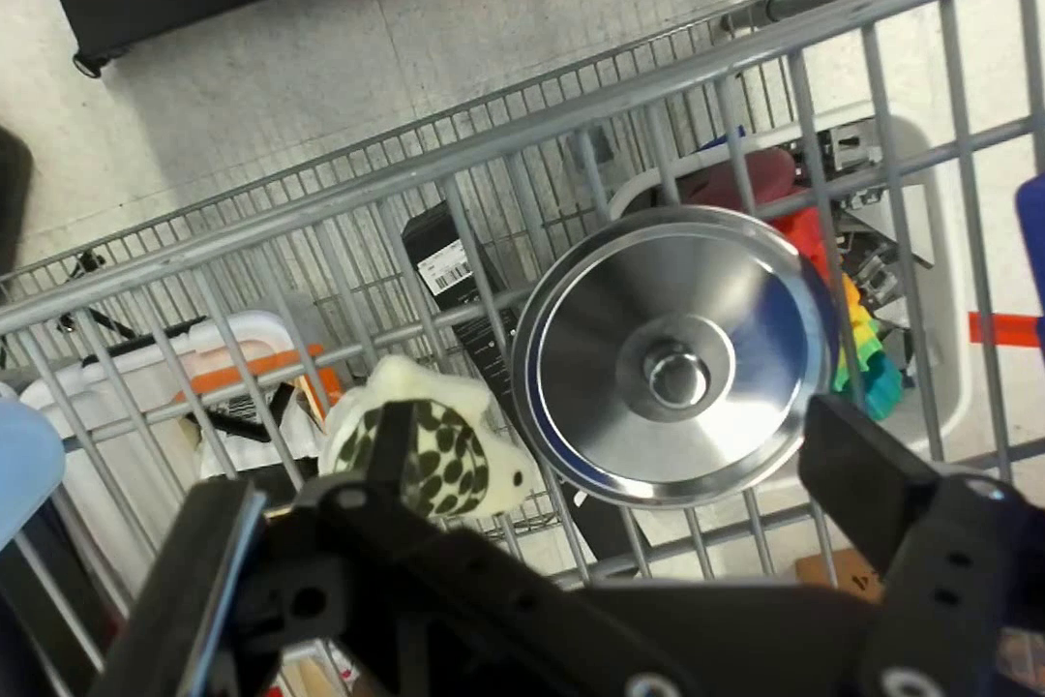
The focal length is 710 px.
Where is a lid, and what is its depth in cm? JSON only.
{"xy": [612, 319], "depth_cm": 20.8}
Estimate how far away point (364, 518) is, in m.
0.106
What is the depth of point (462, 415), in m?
0.214
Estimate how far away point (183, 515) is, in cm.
10.5
